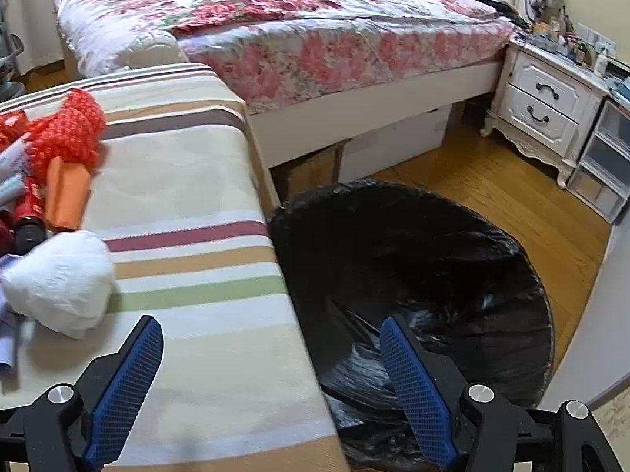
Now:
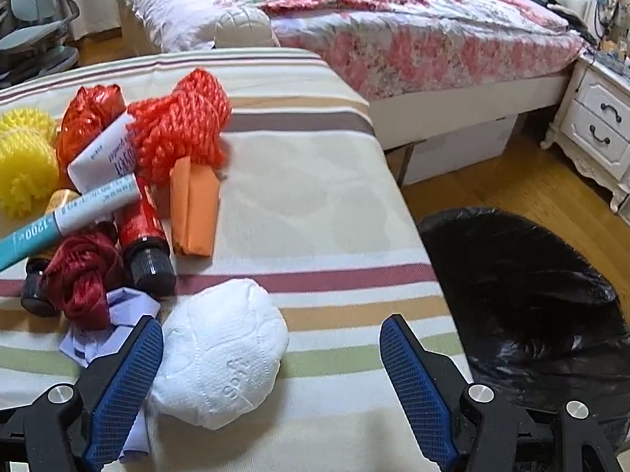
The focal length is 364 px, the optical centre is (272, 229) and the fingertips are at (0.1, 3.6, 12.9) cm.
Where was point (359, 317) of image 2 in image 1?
[183, 265]
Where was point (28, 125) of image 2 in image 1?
out of view
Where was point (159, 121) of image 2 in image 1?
[43, 133]
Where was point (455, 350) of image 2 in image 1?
[276, 290]
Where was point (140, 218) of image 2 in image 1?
[25, 205]
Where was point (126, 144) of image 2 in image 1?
[25, 155]
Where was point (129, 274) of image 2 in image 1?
[16, 245]
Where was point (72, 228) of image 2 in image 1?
out of view
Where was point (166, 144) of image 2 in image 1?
[46, 149]
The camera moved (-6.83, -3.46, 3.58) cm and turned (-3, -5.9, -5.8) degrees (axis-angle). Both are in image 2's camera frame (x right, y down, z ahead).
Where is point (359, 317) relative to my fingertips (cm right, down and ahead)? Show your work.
Same point in image 1: (183, 265)
Lens distortion: small
Corrected for the turn = (183, 265) rotated by (3, 5.9, 5.8) degrees = (220, 238)
Disparity in x = 220 - 359 = -139 px
Pixels from centre = 220 - 272 = -52 px
Depth = (focal length * move right - pixels from centre * move ahead) / disparity = (364 * (-6.83) - (-52) * 3.58) / (-139) = (-2486.12 - (-186.16)) / (-139) = -2299.96 / (-139) = 16.5 cm
Right of the camera ~ 4.1 cm
Down from the camera ~ 4.2 cm
From the fingertips = (right, down, depth) - fingertips = (4.1, 4.2, 16.5) - (0.1, 3.6, 12.9) = (4.0, 0.6, 3.6) cm
Between the fingers? no
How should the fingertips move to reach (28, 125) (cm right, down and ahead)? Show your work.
Same point in image 1: out of view, so can't triangulate
Estimated depth ~ 20.0 cm
Right of the camera ~ -16.7 cm
Down from the camera ~ -7.1 cm
From the fingertips = (right, down, depth) - fingertips = (-16.7, -7.1, 20.0) - (0.1, 3.6, 12.9) = (-16.8, -10.7, 7.1) cm
Between the fingers? no
